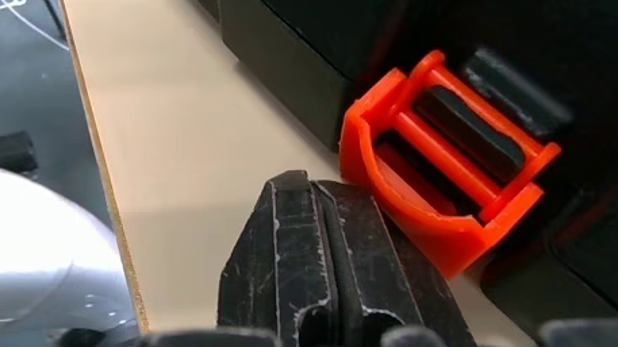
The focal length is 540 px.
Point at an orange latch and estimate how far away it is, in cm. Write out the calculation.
Pixel: (444, 159)
Endpoints: (374, 87), (514, 223)
Apparent size = sqrt((514 - 374)**2 + (223 - 87)**2) = 195 px
Physical size ~ 2.9 cm
Depth = focal length * physical size / apparent size = 540 * 2.9 / 195 = 8.0 cm
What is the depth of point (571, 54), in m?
0.075
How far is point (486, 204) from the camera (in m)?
0.082
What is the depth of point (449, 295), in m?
0.069
